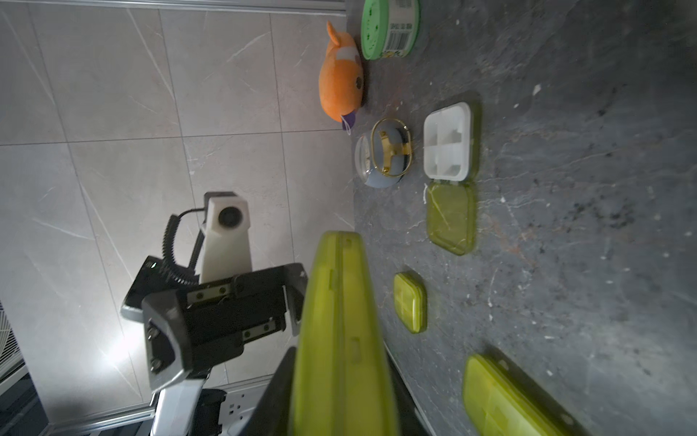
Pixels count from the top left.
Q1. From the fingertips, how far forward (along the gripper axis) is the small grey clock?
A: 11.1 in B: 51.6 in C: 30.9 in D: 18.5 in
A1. A: 11.1 in

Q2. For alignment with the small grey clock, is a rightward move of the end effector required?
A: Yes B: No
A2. A: Yes

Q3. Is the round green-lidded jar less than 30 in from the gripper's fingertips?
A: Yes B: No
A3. A: Yes

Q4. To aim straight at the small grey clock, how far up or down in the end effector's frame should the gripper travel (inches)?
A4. Up 0.3 in

